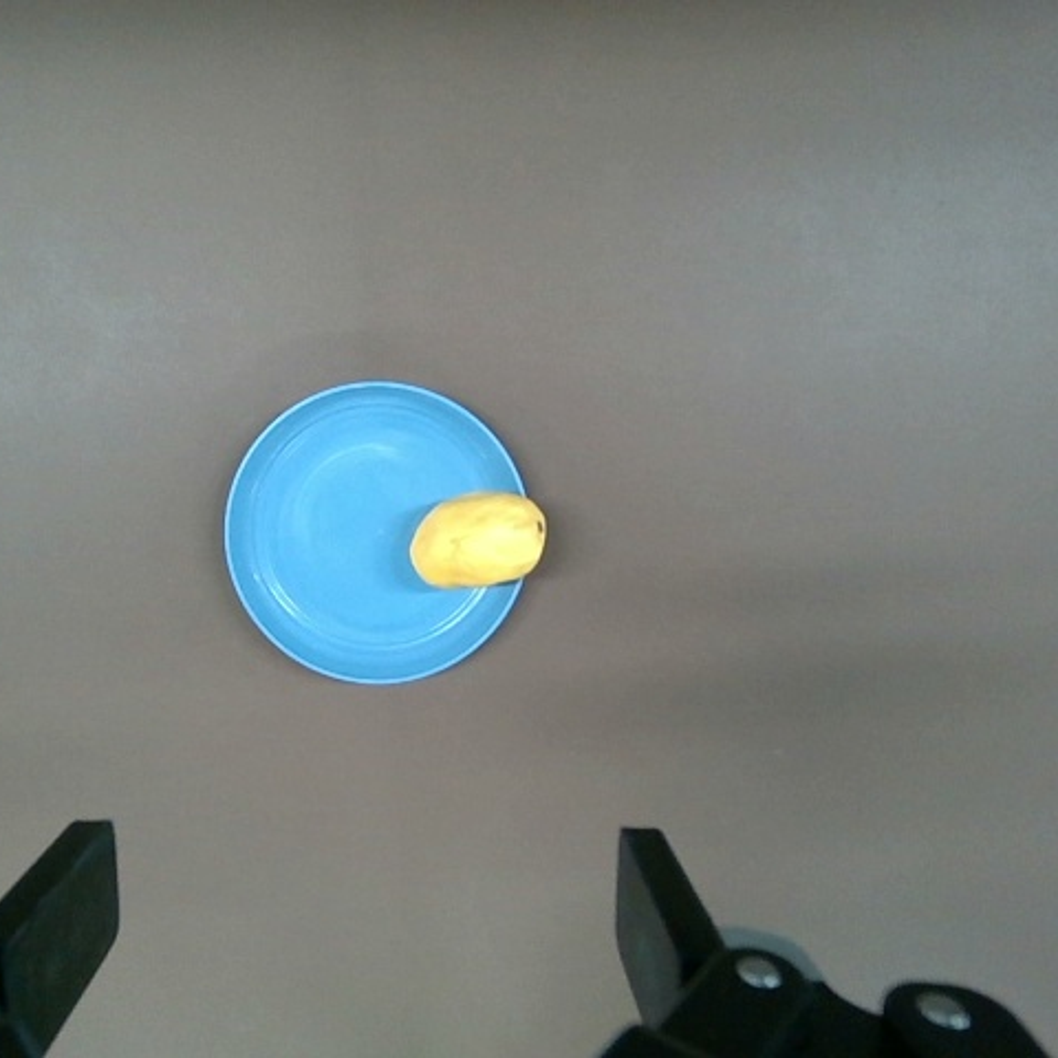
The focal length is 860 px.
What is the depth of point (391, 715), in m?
0.598
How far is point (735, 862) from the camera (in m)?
0.614
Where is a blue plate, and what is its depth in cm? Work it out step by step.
Pixel: (333, 486)
Edge pixels: (366, 682), (379, 383)
Size in the image = sqrt((379 - 366)**2 + (682 - 383)**2) = 299 px
Actual size ~ 20.0 cm
Depth = focal length * actual size / size in the image = 860 * 20.0 / 299 = 57.5 cm
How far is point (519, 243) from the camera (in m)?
0.556
